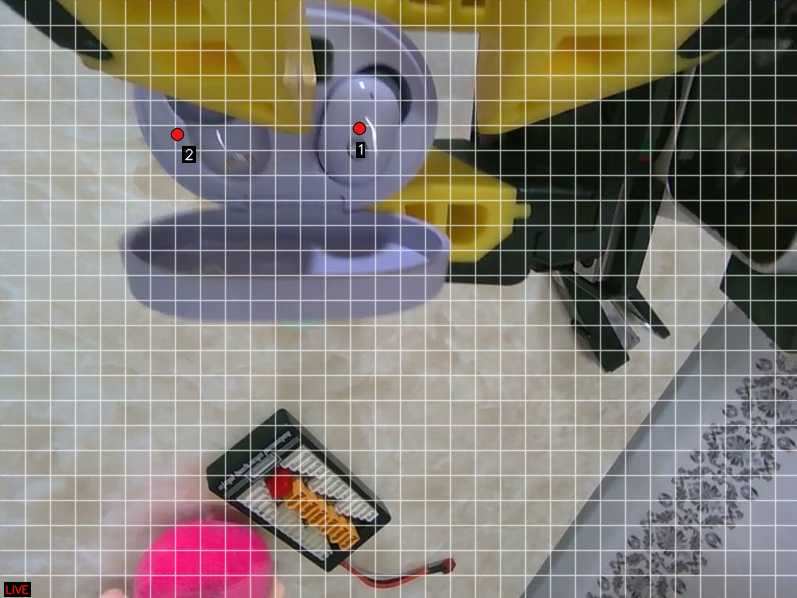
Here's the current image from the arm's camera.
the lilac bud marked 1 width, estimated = 16mm.
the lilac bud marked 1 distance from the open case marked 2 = 35mm.
